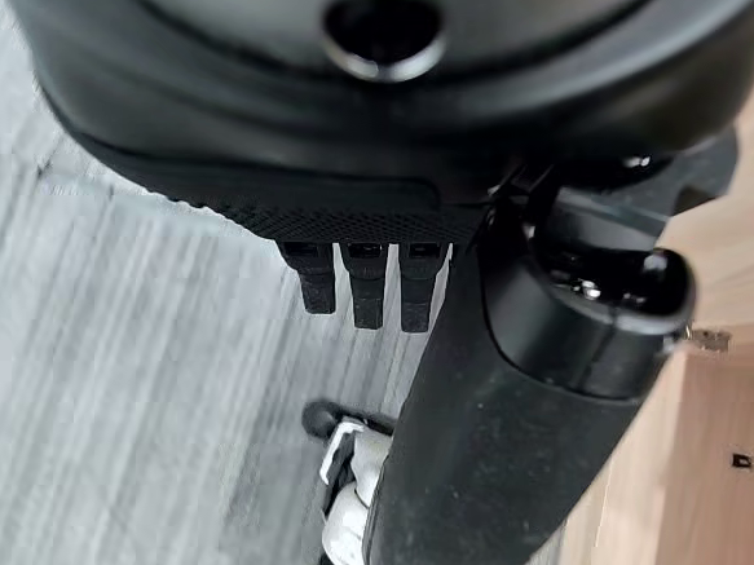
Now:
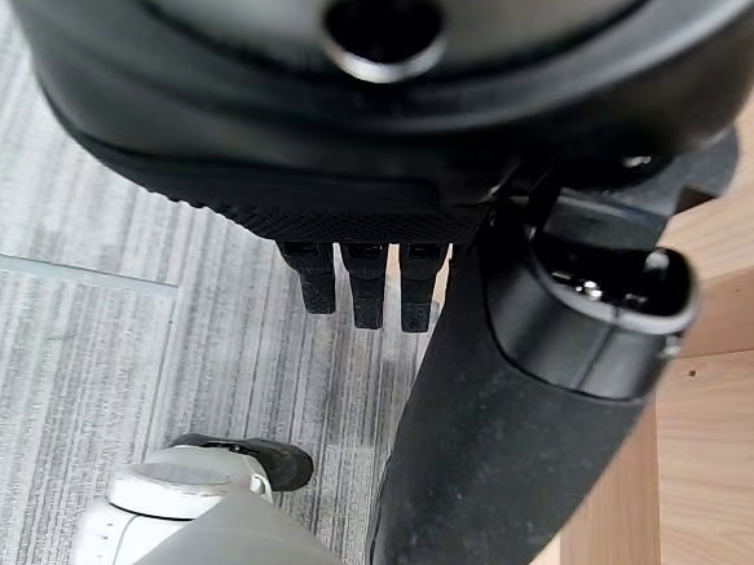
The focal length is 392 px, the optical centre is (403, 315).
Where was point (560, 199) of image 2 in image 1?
on the gripper
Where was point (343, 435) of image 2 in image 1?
hidden
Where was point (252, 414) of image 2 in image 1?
[343, 382]
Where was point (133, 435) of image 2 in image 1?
[234, 384]
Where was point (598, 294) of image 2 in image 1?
on the gripper
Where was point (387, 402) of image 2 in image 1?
hidden
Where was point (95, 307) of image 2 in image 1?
[213, 256]
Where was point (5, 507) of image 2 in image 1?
[114, 434]
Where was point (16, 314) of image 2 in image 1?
[144, 254]
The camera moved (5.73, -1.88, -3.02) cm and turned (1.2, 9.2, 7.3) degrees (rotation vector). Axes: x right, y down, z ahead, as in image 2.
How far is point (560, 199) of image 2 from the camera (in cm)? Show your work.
Same point in image 1: it moves with the camera, so can't triangulate
Depth by eye ≈ 5.3 cm
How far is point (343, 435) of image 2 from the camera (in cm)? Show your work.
Same point in image 1: hidden, so can't triangulate
Depth by eye ≈ 60.1 cm
